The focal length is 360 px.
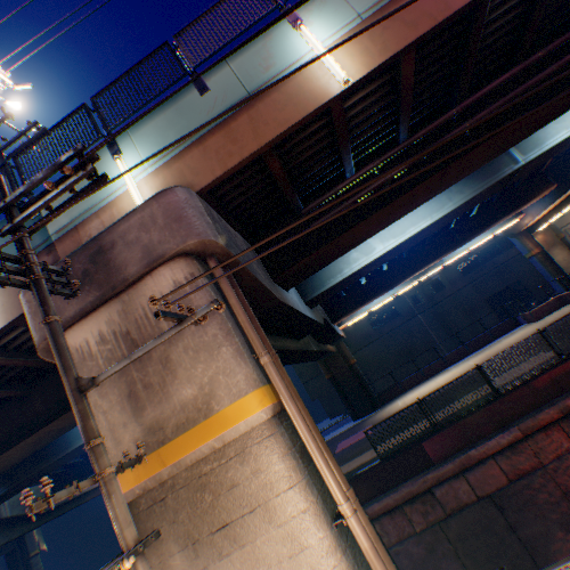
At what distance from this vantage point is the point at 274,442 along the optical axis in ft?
19.3

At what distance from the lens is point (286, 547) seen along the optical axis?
552cm

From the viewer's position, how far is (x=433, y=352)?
44.2m

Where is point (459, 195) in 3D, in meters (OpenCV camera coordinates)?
(7.20, -3.73, 15.17)

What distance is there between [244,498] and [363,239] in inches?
337

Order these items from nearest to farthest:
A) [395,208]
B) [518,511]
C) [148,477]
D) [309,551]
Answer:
1. [309,551]
2. [148,477]
3. [395,208]
4. [518,511]

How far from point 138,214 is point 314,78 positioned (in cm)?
462

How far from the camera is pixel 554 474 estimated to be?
1248 centimetres

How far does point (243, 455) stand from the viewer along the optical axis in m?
5.89

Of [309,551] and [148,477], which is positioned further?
[148,477]

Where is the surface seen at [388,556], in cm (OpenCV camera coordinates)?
(167, 440, 610)

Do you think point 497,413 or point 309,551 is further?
point 497,413

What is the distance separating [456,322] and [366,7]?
1750 inches

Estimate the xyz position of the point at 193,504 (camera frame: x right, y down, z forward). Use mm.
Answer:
(-1487, 3519, 5931)

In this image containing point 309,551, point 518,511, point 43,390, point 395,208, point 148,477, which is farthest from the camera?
point 518,511

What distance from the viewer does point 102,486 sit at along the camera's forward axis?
4.43 m

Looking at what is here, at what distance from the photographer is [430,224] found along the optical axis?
1528 cm

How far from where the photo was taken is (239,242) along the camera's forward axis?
30.3 ft

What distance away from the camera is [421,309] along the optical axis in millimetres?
46252

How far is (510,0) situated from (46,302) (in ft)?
36.9

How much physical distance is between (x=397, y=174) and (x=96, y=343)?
27.8 ft

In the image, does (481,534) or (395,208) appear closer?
(395,208)

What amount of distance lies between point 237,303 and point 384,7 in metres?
6.85
